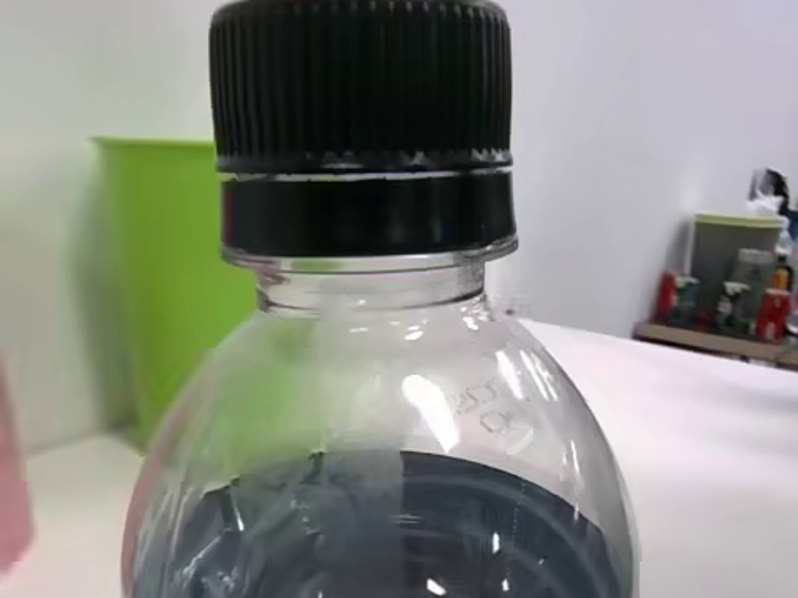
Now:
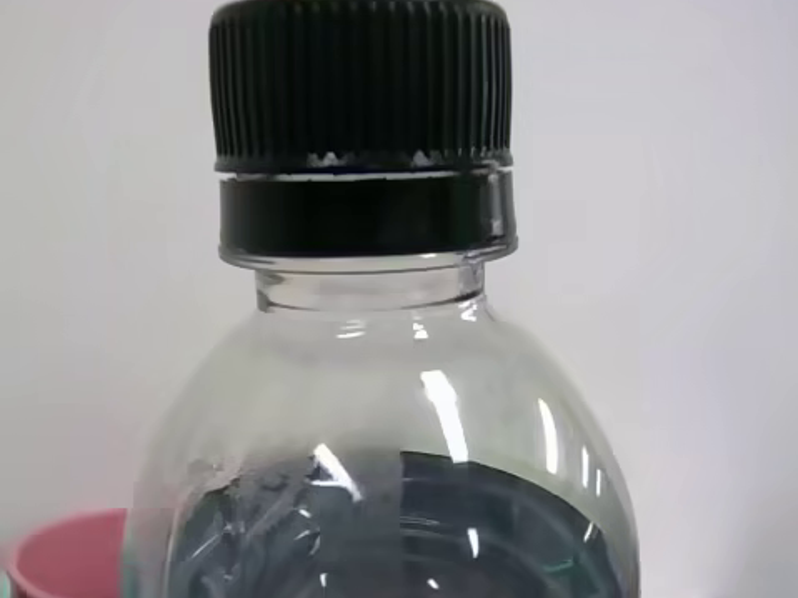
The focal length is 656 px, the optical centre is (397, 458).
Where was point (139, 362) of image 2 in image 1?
out of view
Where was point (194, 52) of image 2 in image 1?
out of view
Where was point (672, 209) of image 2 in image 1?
out of view
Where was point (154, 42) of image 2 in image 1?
out of view
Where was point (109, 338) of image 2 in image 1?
out of view
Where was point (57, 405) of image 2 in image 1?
out of view
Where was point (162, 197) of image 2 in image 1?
out of view
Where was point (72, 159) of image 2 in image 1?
out of view
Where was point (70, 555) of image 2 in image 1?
out of view
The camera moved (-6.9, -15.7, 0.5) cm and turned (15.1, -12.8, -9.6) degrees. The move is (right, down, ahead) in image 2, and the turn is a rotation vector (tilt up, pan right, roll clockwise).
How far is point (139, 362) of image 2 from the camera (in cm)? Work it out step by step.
Match in image 1: out of view, so can't triangulate
Depth ≈ 40.0 cm
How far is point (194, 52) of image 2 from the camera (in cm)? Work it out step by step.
Match in image 1: out of view, so can't triangulate
Depth ≈ 37.9 cm
